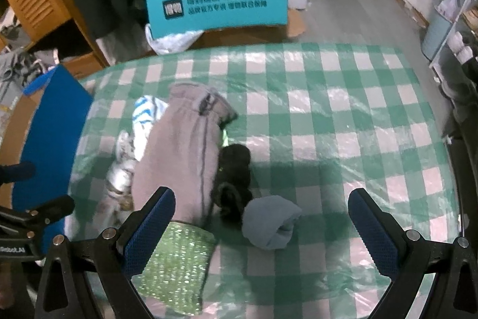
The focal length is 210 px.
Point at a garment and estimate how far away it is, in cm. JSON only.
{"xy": [232, 194], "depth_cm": 20.0}
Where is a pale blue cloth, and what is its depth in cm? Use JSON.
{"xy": [269, 219], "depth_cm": 18.0}
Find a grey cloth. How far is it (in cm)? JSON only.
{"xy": [179, 160], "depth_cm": 22.3}
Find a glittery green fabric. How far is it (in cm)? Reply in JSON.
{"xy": [173, 277], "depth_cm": 16.3}
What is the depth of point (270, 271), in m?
0.19
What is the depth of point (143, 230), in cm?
6.9
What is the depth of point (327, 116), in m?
0.28
